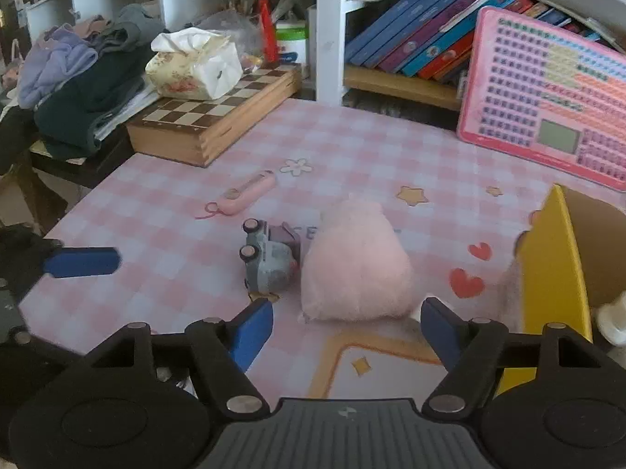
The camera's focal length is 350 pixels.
If a plate must go to the right of both the pink plush toy at pixel 357,272 and the pink keyboard toy at pixel 550,97 in the image, which one must it go beside, the pink keyboard toy at pixel 550,97 or the pink plush toy at pixel 357,272?
A) the pink plush toy
B) the pink keyboard toy
B) the pink keyboard toy
Pick false or true: the pink plush toy at pixel 357,272 is to the right of the pink keyboard toy at pixel 550,97.
A) true
B) false
B) false
Would the test x < width / 2 evaluate to true for the chessboard box at pixel 190,132?
A) yes
B) no
A) yes
Scanning this photo from top to bottom, which do you reach first, the pink plush toy at pixel 357,272 or the pink keyboard toy at pixel 550,97?
A) the pink keyboard toy
B) the pink plush toy
A) the pink keyboard toy
Assuming they are the same real size, which would fill more of this camera's frame, the pink plush toy at pixel 357,272 or the pink keyboard toy at pixel 550,97?
A) the pink keyboard toy
B) the pink plush toy
B) the pink plush toy
With x increasing rightward, is the step dx from the image centre to the chessboard box at pixel 190,132 positive?
A) no
B) yes
A) no
